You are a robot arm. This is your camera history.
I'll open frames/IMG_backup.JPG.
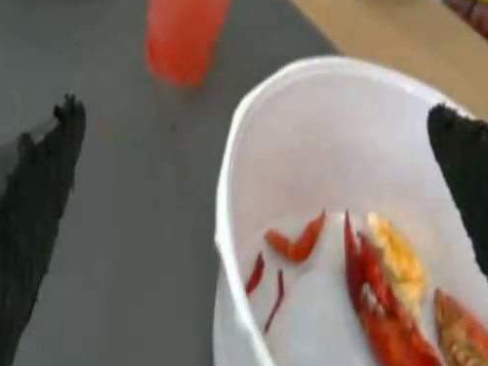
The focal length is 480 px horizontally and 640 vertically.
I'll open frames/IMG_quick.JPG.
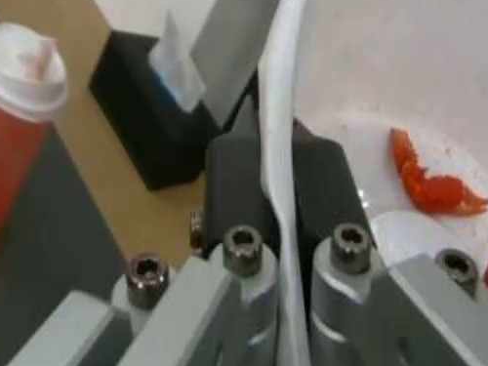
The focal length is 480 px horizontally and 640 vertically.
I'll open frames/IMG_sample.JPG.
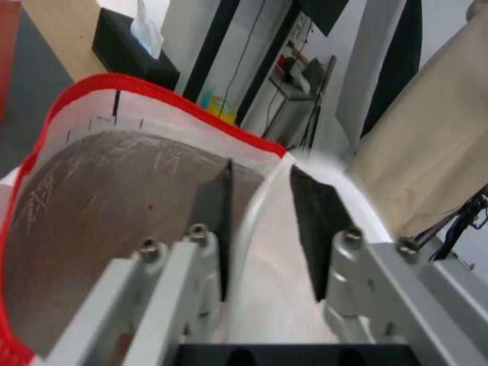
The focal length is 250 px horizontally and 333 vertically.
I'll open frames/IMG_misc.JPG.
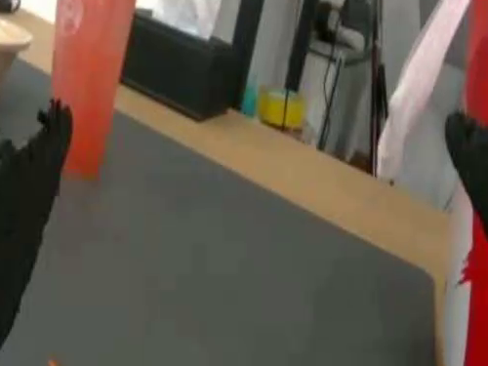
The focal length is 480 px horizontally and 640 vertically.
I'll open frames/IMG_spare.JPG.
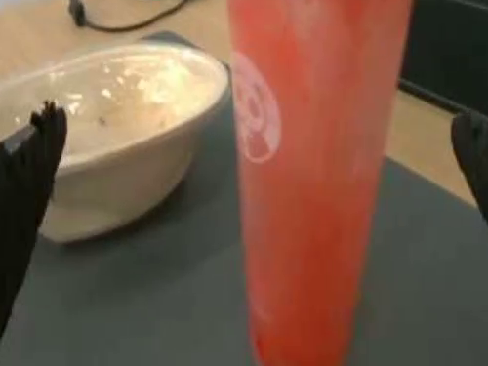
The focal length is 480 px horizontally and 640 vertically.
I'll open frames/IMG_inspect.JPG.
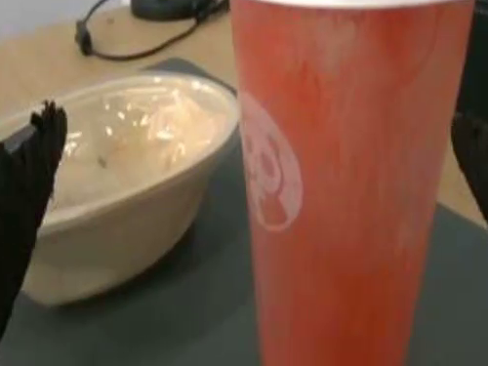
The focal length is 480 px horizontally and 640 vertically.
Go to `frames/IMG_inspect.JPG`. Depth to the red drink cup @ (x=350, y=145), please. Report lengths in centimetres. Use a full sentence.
The camera is separated from the red drink cup @ (x=350, y=145) by 13.2 centimeters.

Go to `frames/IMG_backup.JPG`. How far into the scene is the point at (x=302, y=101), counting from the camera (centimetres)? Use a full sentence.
The camera is separated from the point at (x=302, y=101) by 30.2 centimeters.

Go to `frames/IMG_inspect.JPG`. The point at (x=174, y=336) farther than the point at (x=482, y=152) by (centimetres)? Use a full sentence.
Along the viewing axis, the point at (x=174, y=336) lies beyond the point at (x=482, y=152) by 16.9 centimeters.

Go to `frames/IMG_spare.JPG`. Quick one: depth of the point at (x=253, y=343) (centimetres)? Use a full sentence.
The image puts the point at (x=253, y=343) at a depth of 27.5 centimeters.

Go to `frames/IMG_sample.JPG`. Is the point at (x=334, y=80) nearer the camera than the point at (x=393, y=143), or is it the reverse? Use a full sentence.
Of the point at (x=334, y=80) and the point at (x=393, y=143), the one in front from the camera's view is the point at (x=393, y=143).

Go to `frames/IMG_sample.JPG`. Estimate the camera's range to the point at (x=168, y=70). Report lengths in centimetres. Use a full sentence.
The z-distance from the camera to the point at (x=168, y=70) is 67.1 centimeters.

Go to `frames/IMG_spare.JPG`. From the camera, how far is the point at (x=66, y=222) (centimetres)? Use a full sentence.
The camera depth at the point at (x=66, y=222) is 32.6 centimeters.

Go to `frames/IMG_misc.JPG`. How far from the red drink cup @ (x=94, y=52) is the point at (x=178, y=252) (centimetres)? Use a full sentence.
In the real scene, the point at (x=178, y=252) and the red drink cup @ (x=94, y=52) are separated by 16.2 centimeters, point to point.

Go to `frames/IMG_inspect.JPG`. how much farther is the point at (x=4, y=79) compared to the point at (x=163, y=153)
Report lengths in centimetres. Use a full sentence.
The difference in camera distance, the point at (x=4, y=79) minus the point at (x=163, y=153), is 22.0 centimeters.

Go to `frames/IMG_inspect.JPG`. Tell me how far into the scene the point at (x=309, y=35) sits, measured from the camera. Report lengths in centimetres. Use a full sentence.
Judging by eye, the point at (x=309, y=35) is 12.2 centimeters from the camera.

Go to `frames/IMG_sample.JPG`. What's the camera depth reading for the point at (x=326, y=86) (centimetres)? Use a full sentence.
The point at (x=326, y=86) sits 234.2 centimeters from the camera.

